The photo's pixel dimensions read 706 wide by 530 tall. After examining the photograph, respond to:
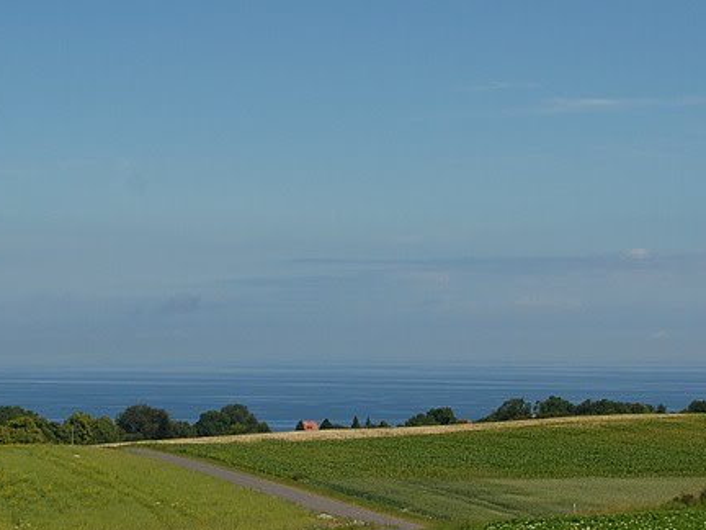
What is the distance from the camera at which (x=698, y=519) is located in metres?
64.2

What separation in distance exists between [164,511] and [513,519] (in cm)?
2060

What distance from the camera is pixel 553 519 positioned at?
68156mm

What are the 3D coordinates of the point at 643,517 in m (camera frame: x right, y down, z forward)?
(14.65, 12.75, 66.37)

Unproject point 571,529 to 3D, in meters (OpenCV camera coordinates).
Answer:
(10.36, 12.54, 62.46)

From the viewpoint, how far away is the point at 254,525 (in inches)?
2781

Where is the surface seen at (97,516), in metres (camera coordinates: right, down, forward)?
(-14.36, 14.09, 74.19)

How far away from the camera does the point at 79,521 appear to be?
7176 cm

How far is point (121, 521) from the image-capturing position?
7254cm

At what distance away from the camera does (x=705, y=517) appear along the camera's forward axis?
6491cm

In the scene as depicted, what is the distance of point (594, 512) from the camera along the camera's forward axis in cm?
7346

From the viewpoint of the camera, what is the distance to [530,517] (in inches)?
2791

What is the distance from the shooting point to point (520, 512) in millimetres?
78035
